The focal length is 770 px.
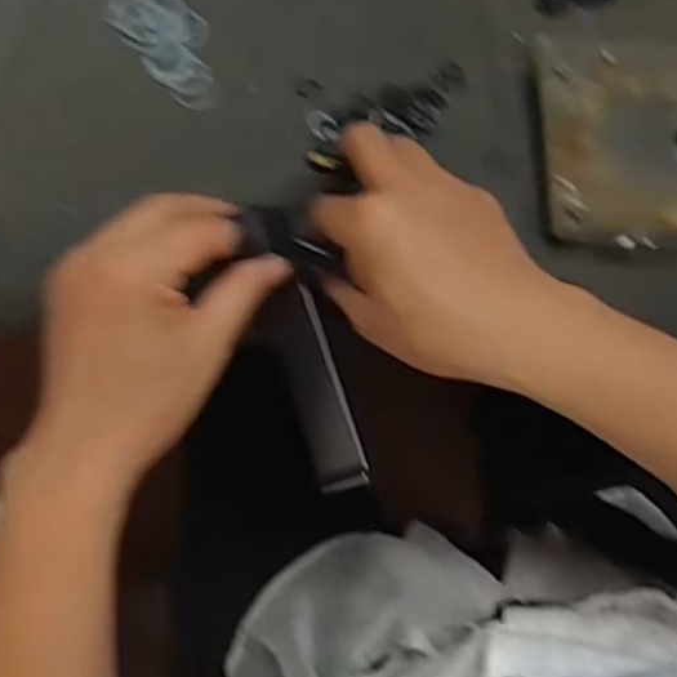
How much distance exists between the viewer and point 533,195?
38.3cm

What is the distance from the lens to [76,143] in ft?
1.27

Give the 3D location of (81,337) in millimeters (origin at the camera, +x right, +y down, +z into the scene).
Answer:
(-94, -1, 279)

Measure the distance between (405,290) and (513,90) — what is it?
0.17m

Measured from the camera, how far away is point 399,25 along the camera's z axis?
1.380ft

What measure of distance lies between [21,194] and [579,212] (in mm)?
281

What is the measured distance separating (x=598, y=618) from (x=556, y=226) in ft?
0.58

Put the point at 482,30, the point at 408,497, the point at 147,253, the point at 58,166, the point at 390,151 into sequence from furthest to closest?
the point at 408,497, the point at 482,30, the point at 58,166, the point at 390,151, the point at 147,253

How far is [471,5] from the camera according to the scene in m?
0.43

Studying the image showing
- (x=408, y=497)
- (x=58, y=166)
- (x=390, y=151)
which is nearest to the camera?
(x=390, y=151)

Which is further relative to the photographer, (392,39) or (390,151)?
(392,39)

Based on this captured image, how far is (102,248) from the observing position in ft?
0.94

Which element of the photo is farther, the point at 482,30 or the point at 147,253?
the point at 482,30

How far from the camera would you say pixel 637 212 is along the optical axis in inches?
15.09

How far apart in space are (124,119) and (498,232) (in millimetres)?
206

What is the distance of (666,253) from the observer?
1.271ft

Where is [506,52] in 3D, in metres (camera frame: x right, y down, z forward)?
(0.094, -0.161, 0.420)

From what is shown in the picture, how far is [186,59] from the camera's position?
1.318ft

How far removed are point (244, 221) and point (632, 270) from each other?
197 mm

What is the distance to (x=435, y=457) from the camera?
883 mm

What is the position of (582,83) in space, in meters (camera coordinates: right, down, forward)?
(0.129, -0.136, 0.400)

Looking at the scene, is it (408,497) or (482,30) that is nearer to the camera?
(482,30)

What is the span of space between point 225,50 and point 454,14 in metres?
0.13
